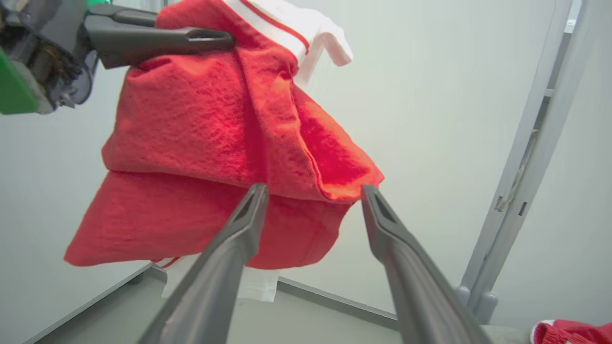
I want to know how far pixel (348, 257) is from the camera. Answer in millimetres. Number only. 729
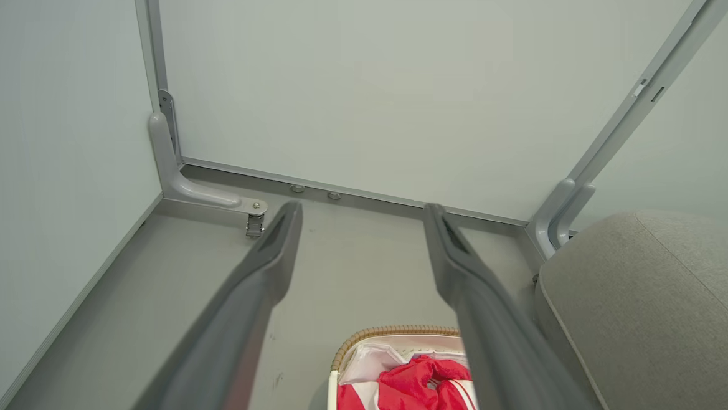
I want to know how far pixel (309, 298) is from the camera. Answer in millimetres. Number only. 634
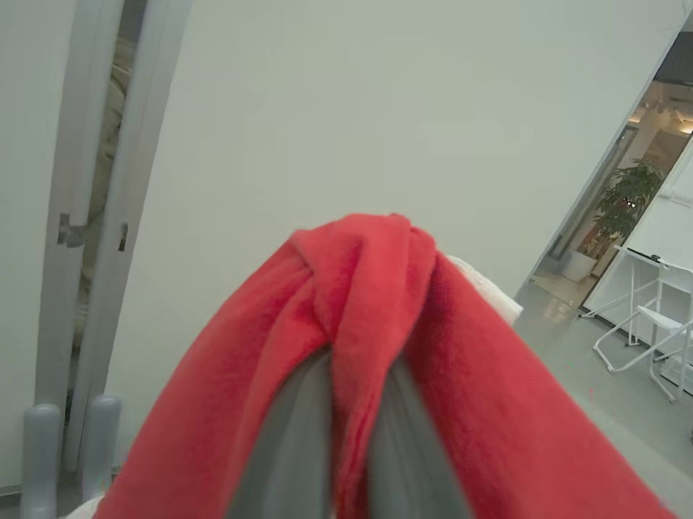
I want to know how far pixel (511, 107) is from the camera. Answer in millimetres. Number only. 603
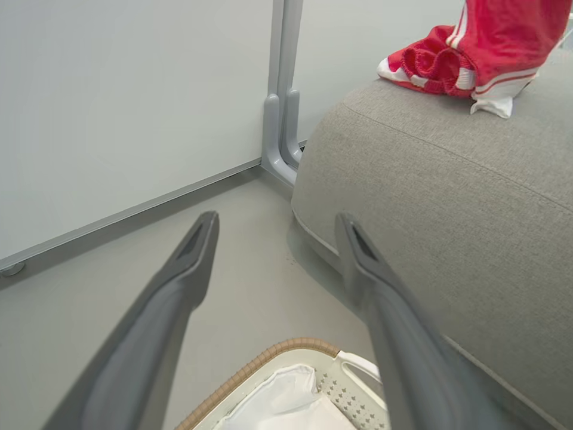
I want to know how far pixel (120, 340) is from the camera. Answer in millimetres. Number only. 61
